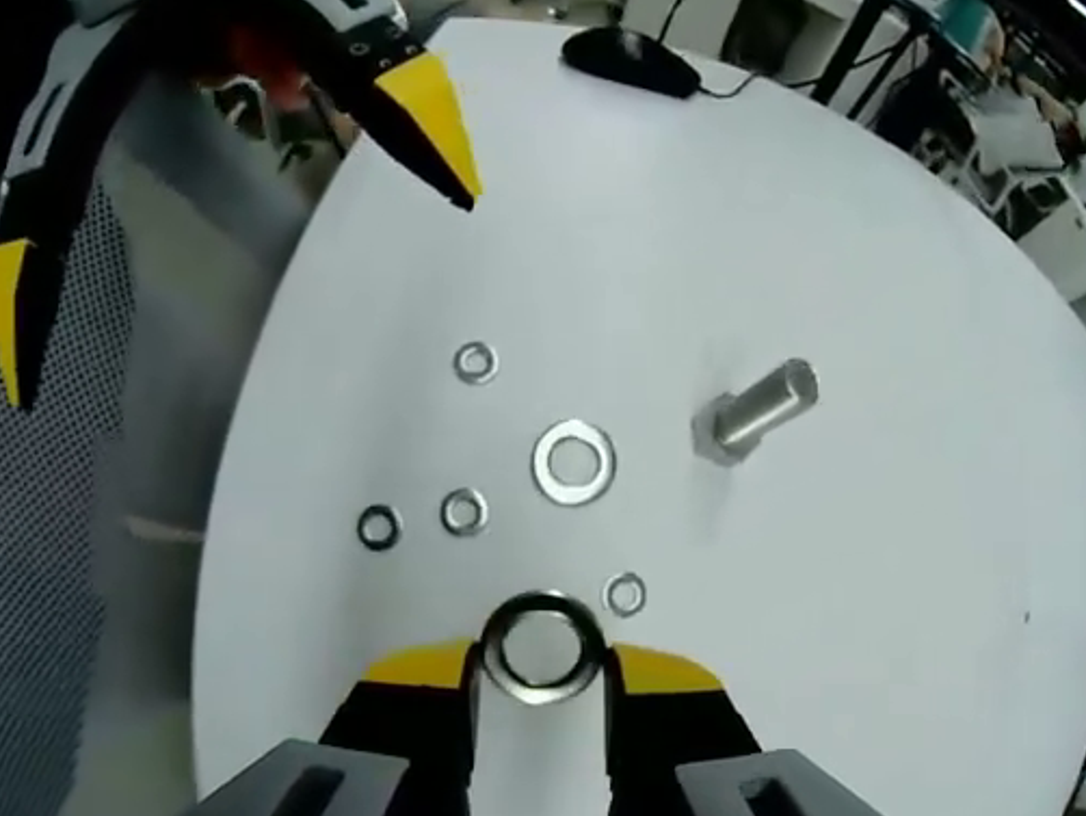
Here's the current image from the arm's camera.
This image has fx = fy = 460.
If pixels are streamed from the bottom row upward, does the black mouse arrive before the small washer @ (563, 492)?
no
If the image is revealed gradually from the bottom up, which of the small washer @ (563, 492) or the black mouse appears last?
the black mouse
